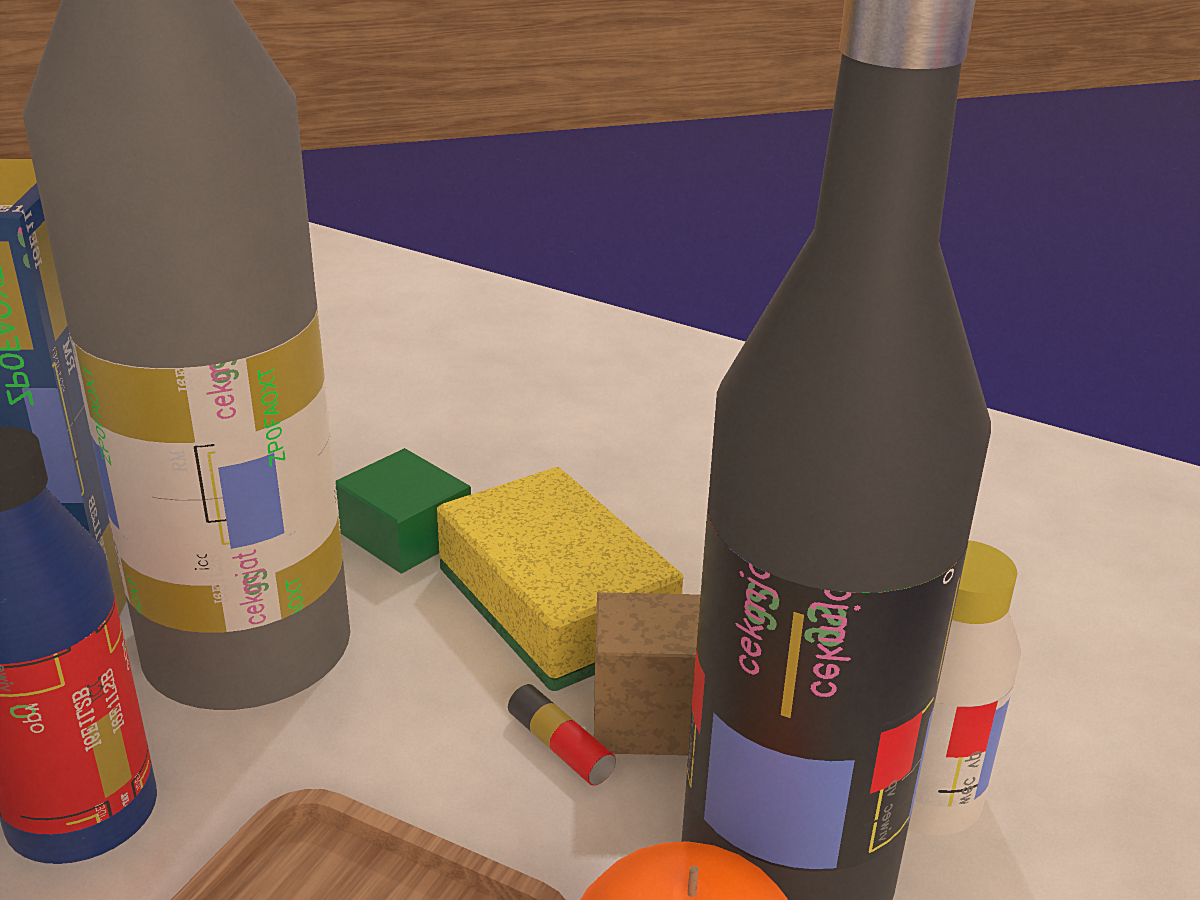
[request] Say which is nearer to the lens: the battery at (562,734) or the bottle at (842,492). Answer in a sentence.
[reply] Between the battery at (562,734) and the bottle at (842,492), the one more in the foreground is the bottle.
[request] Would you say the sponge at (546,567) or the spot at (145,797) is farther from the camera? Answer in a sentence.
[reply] Of the sponge at (546,567) and the spot at (145,797), the one farther from the camera is the sponge at (546,567).
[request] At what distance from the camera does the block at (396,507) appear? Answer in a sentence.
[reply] The distance from the camera to the block at (396,507) is 23.2 inches.
